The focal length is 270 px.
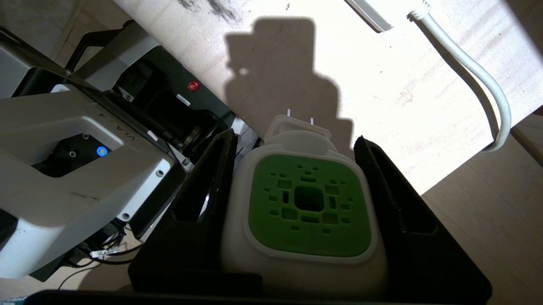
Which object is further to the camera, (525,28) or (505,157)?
(505,157)

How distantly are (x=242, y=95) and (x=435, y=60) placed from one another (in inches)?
5.72

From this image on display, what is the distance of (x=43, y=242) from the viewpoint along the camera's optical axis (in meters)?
0.201

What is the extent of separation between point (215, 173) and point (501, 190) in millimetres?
1313

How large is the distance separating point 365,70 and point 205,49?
12.1cm

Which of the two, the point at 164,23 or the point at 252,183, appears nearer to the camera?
the point at 252,183

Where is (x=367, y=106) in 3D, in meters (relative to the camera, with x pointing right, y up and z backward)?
(0.073, 0.035, -0.211)

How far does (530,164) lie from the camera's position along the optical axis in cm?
101.6

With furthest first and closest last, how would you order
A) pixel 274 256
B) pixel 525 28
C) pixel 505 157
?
pixel 505 157
pixel 525 28
pixel 274 256

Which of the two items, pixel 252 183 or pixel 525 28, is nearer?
pixel 252 183

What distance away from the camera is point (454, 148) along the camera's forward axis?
0.720 ft

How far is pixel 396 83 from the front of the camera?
20.6cm

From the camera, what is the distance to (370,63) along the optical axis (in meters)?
0.204

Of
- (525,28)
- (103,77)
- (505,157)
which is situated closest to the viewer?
(525,28)

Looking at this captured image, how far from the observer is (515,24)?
0.645 feet

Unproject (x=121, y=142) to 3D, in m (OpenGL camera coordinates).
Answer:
(-0.200, 0.012, -0.364)

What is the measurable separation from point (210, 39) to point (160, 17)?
0.130 feet

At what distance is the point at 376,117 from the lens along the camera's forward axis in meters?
0.213

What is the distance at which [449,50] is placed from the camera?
7.67 inches

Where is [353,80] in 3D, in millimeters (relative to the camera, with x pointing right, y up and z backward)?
(61, 54, -207)

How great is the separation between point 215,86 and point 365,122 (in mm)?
119

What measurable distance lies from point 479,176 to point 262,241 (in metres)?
1.246

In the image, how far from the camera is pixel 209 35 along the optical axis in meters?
0.203
